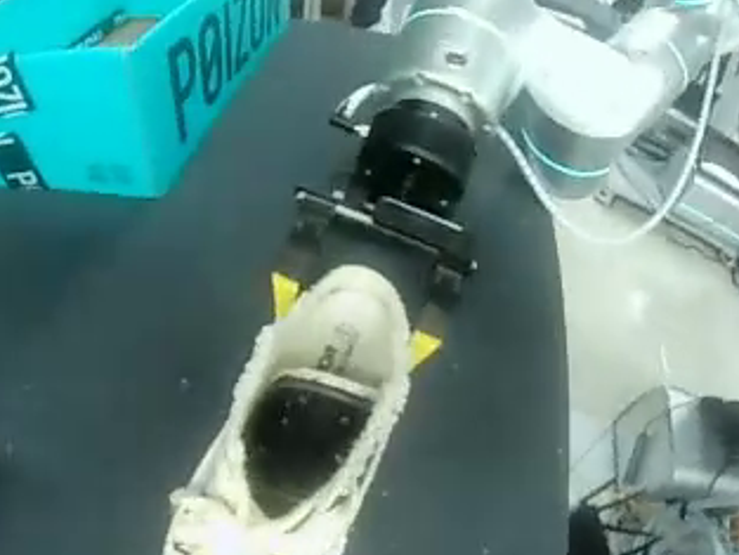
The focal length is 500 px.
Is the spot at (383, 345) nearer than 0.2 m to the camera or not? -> No
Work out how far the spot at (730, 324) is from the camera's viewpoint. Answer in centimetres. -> ~159.0 cm
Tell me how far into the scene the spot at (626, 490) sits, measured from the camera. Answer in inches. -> ~36.2 in
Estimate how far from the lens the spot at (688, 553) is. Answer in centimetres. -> ~75.9 cm
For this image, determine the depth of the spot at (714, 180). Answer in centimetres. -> ~159.5 cm
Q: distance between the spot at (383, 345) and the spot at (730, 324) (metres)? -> ~1.898 m
